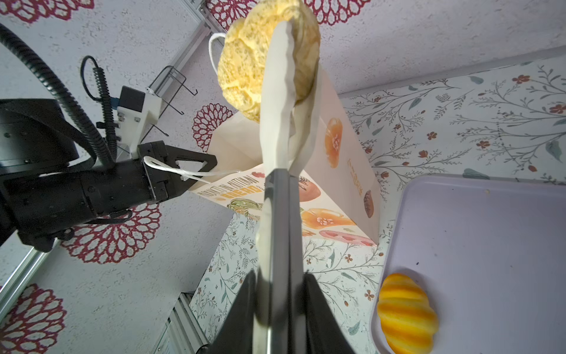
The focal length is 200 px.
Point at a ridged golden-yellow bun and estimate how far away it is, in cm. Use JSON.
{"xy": [407, 317], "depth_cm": 24.5}
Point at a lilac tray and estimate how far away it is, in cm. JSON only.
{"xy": [478, 240], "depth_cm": 27.1}
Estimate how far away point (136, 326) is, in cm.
57.3
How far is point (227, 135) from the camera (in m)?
0.342
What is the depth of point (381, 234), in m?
0.354
